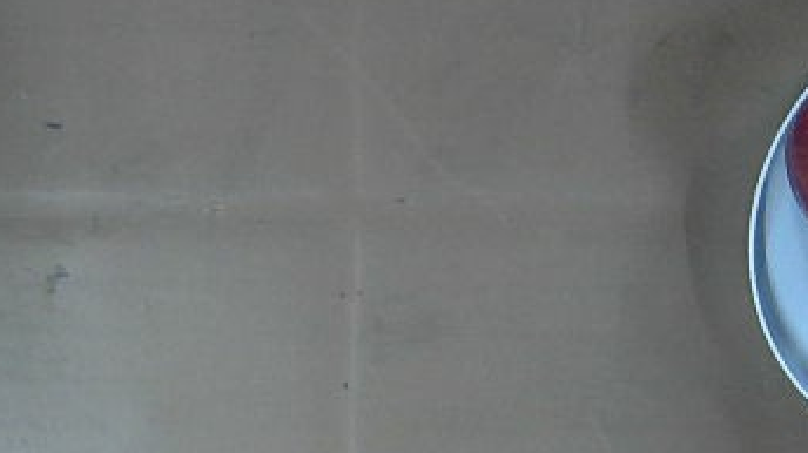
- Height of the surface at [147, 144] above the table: 0.0 centimeters
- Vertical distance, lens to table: 43.8 centimeters
